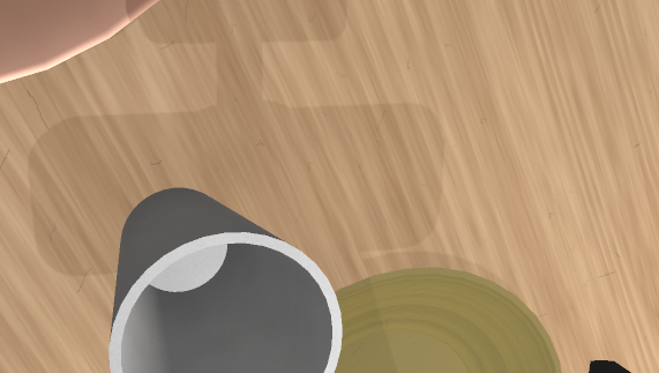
Q: Find the distance between the cup at <217, 326> and the camera. Use a full sentence.
A: The range from the camera to the cup at <217, 326> is 26.7 cm.
Q: Which has the larger depth value, the spot at pixel <567, 172> or the spot at pixel <87, 81>? Use a full sentence.
A: Given the spot at pixel <567, 172> and the spot at pixel <87, 81>, the farther one from the lens is the spot at pixel <567, 172>.
Q: Roughly how far is the spot at pixel <289, 235> from the spot at pixel <631, 245> in the actual scene? Use a full sentence.
A: The 3D distance between the spot at pixel <289, 235> and the spot at pixel <631, 245> comes to 18.0 cm.
Q: The spot at pixel <631, 245> is how far from the camera? Use a full sentence.
A: The spot at pixel <631, 245> appears at a camera distance of 37.5 cm.
